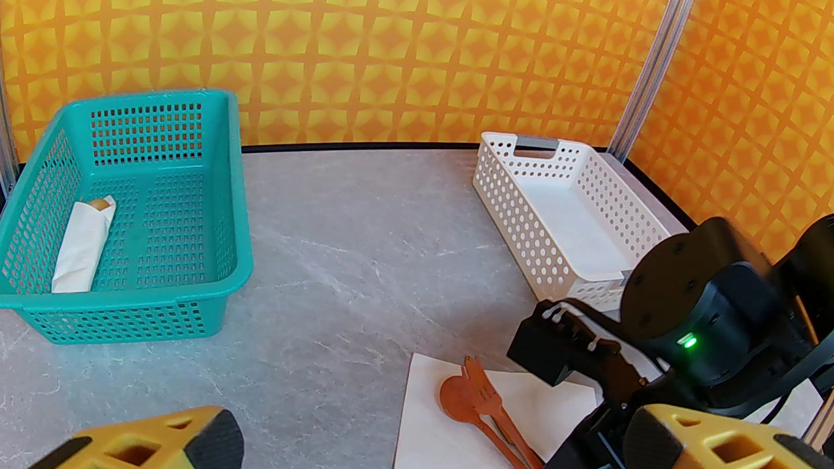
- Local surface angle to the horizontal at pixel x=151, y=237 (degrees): 1 deg
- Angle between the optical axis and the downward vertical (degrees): 51 deg
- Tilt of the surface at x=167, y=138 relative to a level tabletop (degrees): 81 deg
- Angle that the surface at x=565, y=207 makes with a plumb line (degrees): 88 deg
